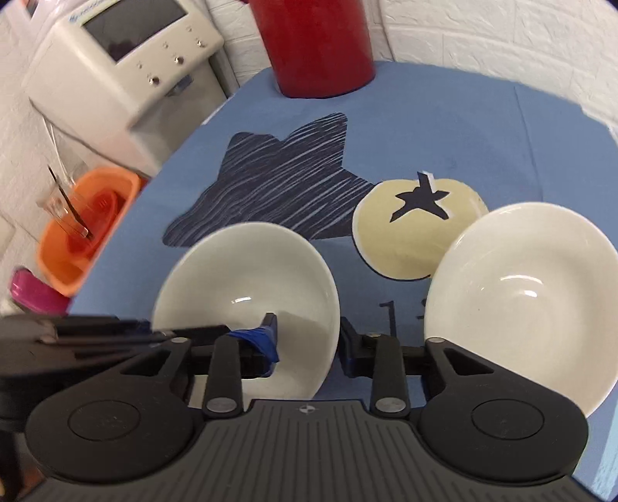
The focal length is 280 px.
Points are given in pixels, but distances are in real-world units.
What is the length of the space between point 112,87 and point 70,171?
51.4 centimetres

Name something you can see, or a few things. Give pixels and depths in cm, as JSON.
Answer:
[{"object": "red jug", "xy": [317, 46], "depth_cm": 27.4}]

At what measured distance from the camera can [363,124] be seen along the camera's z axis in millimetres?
276

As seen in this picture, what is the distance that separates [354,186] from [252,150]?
0.129 metres

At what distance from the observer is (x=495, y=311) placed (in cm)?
13.9

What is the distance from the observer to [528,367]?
0.121 m

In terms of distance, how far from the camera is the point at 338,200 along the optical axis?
0.228 m

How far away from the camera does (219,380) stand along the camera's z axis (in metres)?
0.066

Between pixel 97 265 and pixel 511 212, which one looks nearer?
pixel 511 212

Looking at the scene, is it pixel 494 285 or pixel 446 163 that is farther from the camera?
pixel 446 163

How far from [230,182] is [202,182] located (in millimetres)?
38

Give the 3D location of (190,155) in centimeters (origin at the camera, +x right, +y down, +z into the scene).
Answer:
(-14.8, -12.0, 32.7)

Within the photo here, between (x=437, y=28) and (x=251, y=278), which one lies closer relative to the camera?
(x=251, y=278)

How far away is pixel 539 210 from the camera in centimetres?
12.4

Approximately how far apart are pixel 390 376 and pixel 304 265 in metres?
0.086

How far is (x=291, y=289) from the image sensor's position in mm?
156

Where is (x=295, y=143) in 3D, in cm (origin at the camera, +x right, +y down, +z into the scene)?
(-1.4, -11.1, 28.2)

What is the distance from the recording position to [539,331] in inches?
4.98
